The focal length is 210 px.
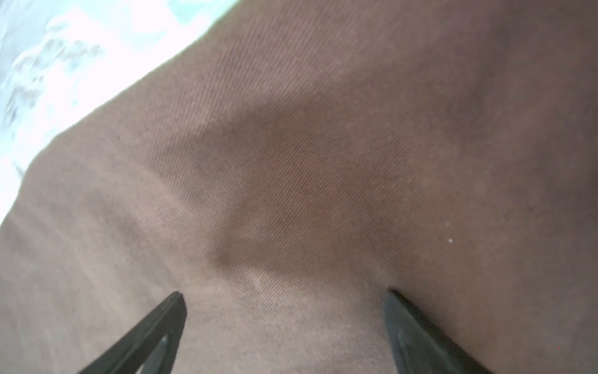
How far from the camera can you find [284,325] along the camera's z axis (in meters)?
0.112

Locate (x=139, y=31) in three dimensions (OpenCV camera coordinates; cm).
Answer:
(-9.0, -8.9, 13.0)

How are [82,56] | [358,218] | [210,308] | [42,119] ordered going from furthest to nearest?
[42,119]
[82,56]
[210,308]
[358,218]

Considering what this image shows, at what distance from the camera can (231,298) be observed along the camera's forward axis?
118 mm

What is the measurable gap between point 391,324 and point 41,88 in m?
0.283

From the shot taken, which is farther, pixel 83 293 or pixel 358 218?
pixel 83 293

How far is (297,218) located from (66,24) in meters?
0.210

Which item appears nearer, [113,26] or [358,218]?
[358,218]

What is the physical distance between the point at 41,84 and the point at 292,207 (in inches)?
8.80

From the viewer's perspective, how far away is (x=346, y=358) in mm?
106

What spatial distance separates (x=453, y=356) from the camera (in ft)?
0.197

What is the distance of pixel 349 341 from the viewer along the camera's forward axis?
10.4cm

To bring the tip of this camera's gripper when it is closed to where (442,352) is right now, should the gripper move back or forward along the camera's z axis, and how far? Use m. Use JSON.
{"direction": "back", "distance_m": 0.032}

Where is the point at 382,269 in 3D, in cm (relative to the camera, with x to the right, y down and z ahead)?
(4.6, 3.8, 9.8)

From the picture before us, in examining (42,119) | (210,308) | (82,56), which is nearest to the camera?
(210,308)

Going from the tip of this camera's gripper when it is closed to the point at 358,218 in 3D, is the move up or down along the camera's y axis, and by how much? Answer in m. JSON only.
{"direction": "up", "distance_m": 0.035}

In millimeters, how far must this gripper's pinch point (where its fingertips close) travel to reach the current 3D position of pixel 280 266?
17

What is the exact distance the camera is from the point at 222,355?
12.5cm

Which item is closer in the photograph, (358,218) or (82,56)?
(358,218)

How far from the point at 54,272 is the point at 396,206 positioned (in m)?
0.254

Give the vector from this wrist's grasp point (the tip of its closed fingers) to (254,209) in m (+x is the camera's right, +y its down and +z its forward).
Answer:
(-0.015, -0.038, 0.015)

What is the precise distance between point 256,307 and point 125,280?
0.311 ft

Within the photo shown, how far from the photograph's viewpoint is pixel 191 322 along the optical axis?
0.127 m

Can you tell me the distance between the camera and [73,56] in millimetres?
151

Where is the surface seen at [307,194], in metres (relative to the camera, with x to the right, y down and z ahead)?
(0.011, 0.005, 0.102)

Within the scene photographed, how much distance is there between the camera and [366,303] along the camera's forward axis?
100 millimetres

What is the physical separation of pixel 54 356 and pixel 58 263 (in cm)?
9.2
